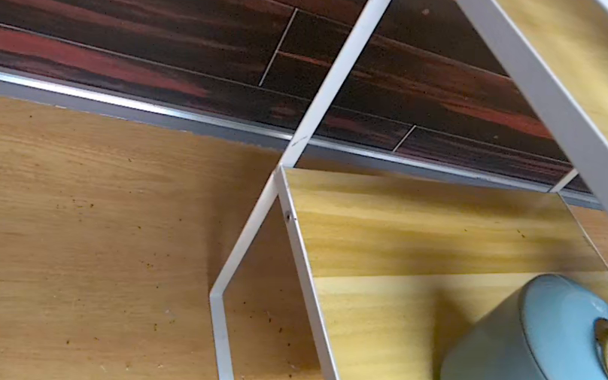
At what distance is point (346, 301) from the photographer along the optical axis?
0.296m

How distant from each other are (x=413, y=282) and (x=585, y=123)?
0.187 meters

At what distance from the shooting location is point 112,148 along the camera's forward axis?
500mm

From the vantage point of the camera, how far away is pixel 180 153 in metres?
0.532

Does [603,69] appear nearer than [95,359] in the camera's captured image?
Yes

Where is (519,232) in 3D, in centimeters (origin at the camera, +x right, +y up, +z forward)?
(17.4, -3.1, 41.0)

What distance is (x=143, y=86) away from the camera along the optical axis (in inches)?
21.40

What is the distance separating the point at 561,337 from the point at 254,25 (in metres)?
0.381

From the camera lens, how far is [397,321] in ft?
0.995

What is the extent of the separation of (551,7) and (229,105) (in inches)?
16.36

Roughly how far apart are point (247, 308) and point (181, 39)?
254 mm

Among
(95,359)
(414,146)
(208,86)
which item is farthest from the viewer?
(414,146)

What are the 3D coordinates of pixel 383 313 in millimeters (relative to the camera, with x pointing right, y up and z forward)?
(47, -66, 302)

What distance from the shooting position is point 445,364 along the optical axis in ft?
0.933

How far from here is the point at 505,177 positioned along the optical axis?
78.1cm

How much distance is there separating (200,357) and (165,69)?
0.902 feet

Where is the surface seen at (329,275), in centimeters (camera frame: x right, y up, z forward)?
(1.6, -4.6, 30.3)

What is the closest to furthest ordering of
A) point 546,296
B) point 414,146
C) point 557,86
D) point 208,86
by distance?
point 557,86 < point 546,296 < point 208,86 < point 414,146

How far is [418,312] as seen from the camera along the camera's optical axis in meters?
0.314

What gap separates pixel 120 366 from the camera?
38.8 centimetres

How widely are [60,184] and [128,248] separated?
83mm

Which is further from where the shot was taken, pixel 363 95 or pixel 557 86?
pixel 363 95

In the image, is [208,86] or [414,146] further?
[414,146]
